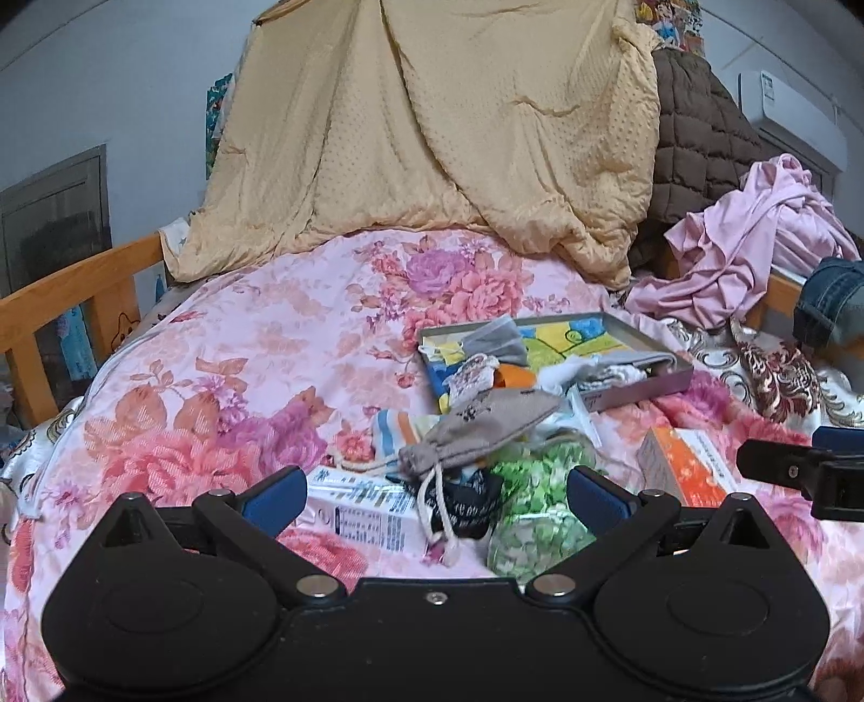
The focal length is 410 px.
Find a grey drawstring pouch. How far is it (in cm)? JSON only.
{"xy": [499, 415], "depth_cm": 33.6}
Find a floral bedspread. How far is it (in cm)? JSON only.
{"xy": [274, 366], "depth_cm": 45.8}
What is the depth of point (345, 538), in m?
0.29
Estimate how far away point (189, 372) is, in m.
0.36
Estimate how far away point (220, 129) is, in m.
0.96
